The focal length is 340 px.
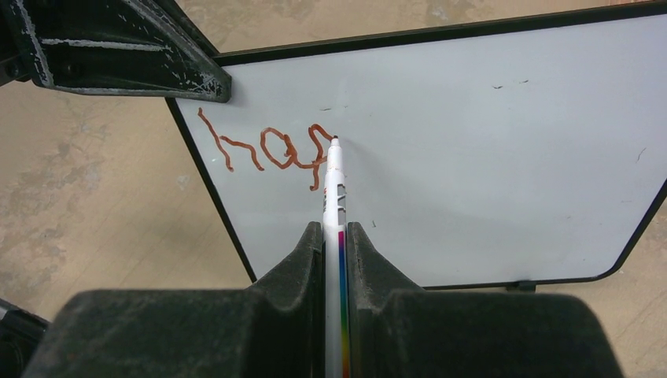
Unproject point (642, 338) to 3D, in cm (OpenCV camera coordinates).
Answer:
(25.8, 12.2, 28.9)

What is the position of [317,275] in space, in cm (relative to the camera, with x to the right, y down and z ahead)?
(-0.6, 2.2, 9.2)

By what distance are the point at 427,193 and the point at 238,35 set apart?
11.92 inches

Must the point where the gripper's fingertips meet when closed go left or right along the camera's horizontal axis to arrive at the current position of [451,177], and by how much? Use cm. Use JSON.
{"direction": "right", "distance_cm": 7.3}

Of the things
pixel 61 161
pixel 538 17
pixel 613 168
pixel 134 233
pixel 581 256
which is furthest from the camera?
pixel 61 161

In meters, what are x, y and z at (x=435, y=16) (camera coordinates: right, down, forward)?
(0.108, -0.203, 0.385)

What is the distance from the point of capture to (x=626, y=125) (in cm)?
19.1

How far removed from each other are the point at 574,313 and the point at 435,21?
0.414 meters

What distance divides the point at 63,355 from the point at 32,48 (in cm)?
18.0

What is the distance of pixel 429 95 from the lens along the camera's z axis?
18.6 cm

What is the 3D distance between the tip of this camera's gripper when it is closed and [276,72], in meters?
0.091

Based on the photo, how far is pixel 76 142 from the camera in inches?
15.35

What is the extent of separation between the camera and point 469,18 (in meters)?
0.380

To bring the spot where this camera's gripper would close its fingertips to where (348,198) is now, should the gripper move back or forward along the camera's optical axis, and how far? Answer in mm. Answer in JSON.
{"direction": "forward", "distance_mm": 86}

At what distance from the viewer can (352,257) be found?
10.1 centimetres

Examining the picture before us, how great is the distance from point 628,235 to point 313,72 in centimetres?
24.9

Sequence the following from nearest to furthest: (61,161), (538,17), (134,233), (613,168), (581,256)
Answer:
(538,17)
(613,168)
(581,256)
(134,233)
(61,161)

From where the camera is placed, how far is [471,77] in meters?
0.178

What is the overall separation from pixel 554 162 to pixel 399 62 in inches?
4.63

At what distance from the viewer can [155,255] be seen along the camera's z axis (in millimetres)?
349

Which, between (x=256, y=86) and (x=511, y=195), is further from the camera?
(x=511, y=195)

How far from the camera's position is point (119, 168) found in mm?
377

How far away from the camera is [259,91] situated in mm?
188

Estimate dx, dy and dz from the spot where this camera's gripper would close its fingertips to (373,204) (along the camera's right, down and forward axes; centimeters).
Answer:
(2.5, -0.9, 8.7)

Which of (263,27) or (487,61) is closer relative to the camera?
(487,61)

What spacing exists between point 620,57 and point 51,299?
0.507 m

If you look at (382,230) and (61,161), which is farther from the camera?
(61,161)
